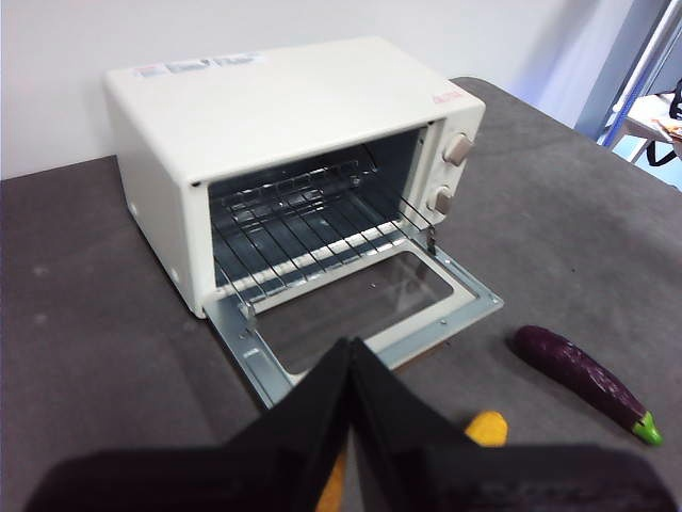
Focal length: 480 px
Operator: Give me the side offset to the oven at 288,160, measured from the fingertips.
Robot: Around 2.2 in to the left.
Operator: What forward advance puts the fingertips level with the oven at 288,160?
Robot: 13.0 in ahead.
